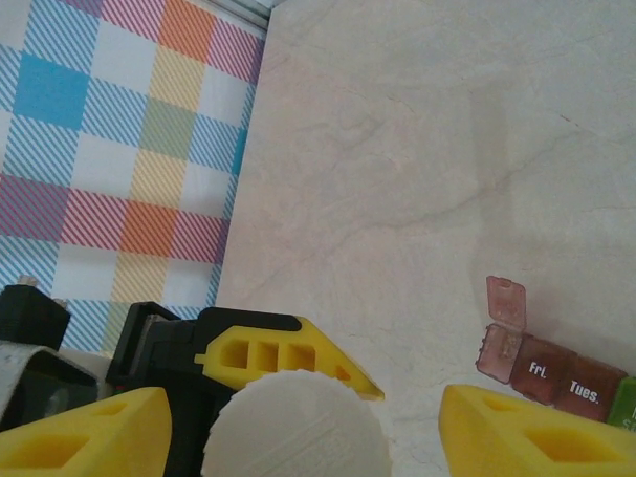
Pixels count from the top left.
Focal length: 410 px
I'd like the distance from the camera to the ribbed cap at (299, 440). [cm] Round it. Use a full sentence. The camera is separated from the ribbed cap at (299, 440) by 9 centimetres.
